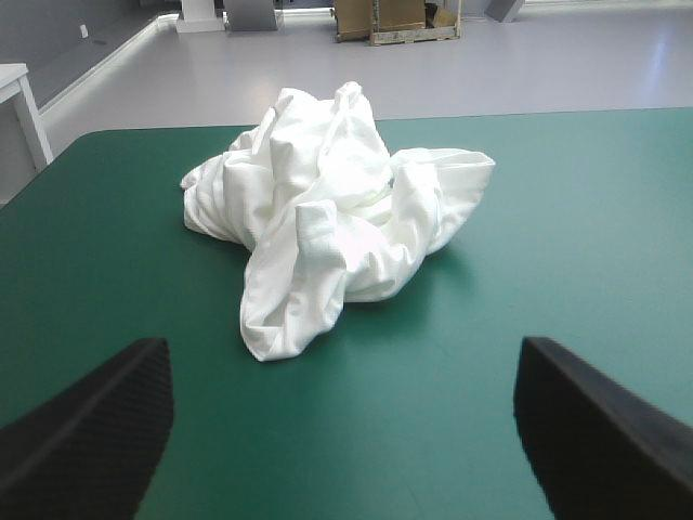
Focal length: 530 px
The side-to-side move that centers the gripper on the T-shirt at (330, 218) is 7 mm left.
Only counting the approach direction, the T-shirt at (330, 218) is forward of the fingertip plane by 202 mm.
